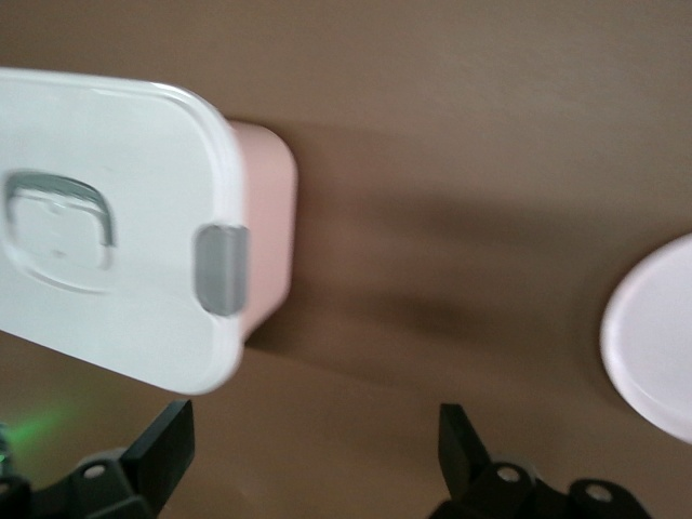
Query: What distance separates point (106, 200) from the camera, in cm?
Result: 31.3 centimeters
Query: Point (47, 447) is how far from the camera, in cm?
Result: 71.4 centimeters
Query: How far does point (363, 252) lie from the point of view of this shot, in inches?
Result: 16.5 inches
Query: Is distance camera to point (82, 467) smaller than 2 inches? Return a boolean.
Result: false
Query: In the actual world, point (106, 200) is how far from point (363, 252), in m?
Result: 0.227 meters
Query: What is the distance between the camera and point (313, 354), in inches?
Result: 18.6 inches
